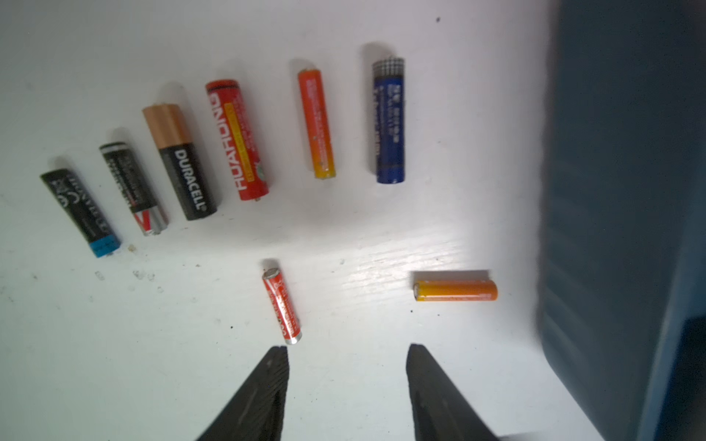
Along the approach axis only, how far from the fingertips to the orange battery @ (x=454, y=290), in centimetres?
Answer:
4.0
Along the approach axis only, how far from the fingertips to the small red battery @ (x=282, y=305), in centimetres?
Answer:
3.8
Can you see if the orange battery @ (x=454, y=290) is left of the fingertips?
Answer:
no
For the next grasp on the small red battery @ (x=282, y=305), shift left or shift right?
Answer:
left
